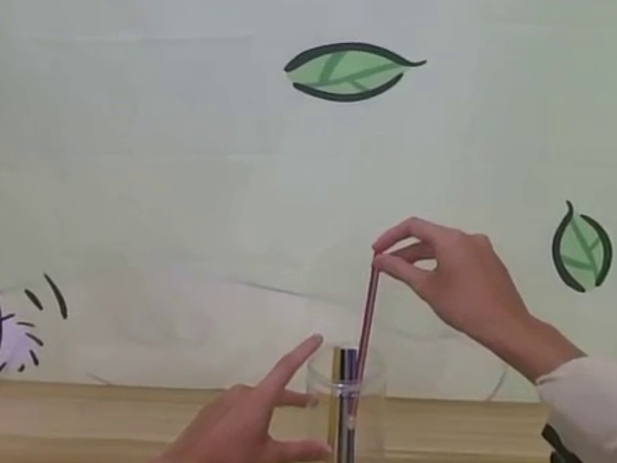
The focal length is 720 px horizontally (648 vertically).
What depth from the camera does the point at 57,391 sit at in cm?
92.9

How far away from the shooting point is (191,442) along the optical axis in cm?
59.1

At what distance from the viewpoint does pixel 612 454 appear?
1.408ft

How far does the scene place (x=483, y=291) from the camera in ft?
1.76

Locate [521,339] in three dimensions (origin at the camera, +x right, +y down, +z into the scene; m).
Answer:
(0.146, 0.081, 0.507)

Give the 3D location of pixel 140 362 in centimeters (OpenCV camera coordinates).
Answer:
(-20.9, 18.0, 91.2)

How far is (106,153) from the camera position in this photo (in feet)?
2.57

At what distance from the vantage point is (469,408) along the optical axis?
903 millimetres

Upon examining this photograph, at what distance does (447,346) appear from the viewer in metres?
0.90

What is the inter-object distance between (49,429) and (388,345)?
41.6 cm

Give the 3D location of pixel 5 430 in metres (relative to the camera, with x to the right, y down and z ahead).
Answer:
(-0.352, 0.254, 0.854)

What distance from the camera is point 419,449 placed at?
80.8 cm

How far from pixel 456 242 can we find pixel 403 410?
0.40 metres

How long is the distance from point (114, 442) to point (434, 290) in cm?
47.5

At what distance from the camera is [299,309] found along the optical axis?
874 mm
